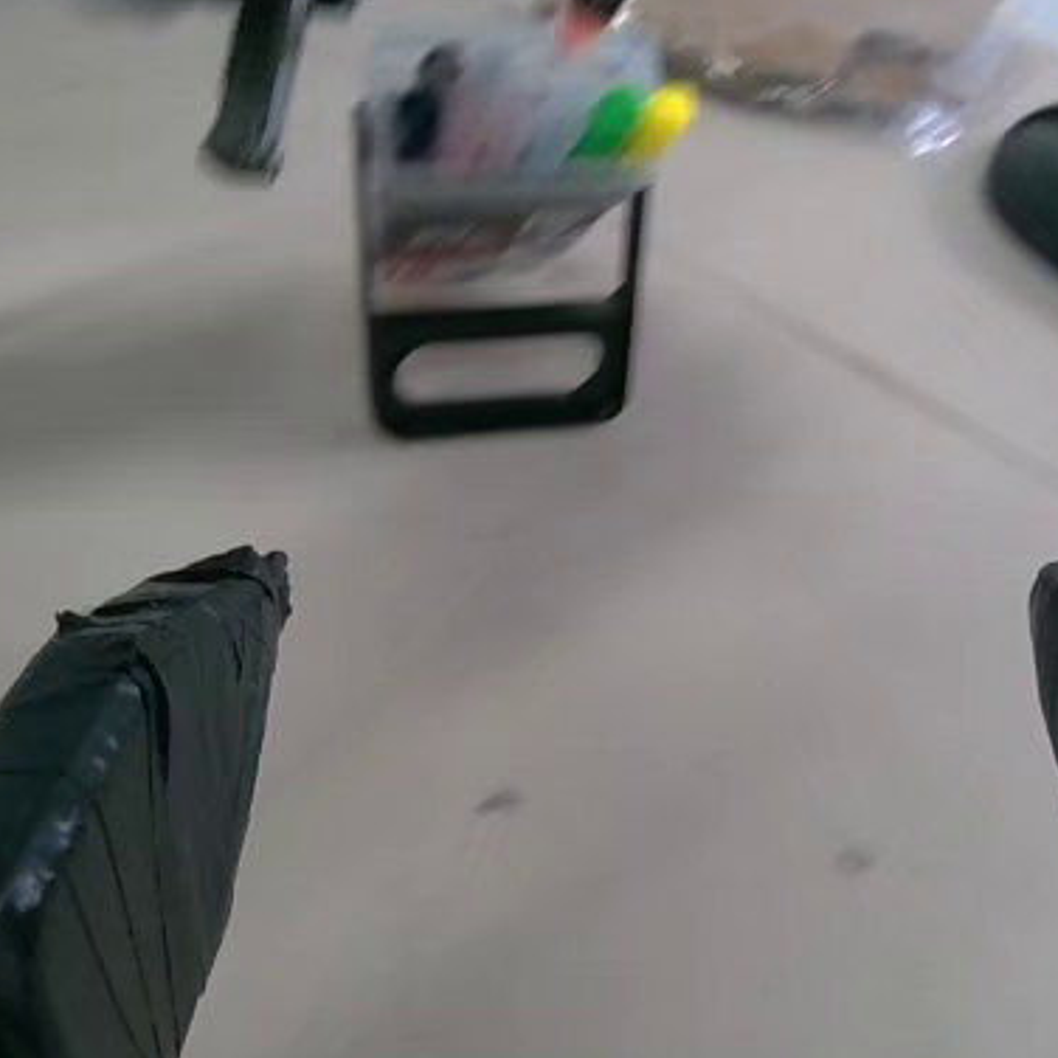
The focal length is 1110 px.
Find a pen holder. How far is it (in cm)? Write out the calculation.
Pixel: (457, 251)
Edge pixels: (361, 270), (640, 270)
Size in pixels = 640 - 361 = 279 px
Real size: about 7.3 cm
Distance from the camera = focal length * real size / size in pixels = 1110 * 7.3 / 279 = 29.0 cm
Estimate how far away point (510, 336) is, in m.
0.29
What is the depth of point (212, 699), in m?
0.08
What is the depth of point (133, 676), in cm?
7.0
